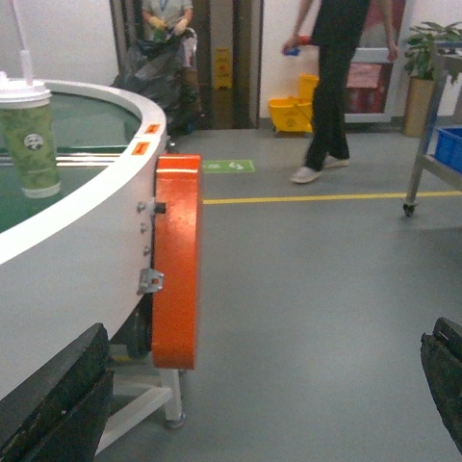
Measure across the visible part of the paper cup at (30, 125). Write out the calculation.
Actual span ≈ 7.7 cm
Endpoints: (4, 136), (52, 117)
Span in pixels = sqrt((52 - 4)^2 + (136 - 117)^2) = 52 px
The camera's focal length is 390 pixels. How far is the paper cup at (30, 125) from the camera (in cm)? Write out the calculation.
Distance = focal length * actual span / span in pixels = 390 * 7.7 / 52 = 57.8 cm
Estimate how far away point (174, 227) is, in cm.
77.1
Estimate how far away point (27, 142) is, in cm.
60.1
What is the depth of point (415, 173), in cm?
222.9
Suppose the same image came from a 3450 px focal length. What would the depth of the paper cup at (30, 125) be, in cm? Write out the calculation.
Distance = focal length * actual span / span in pixels = 3450 * 7.7 / 52 = 510.9 cm
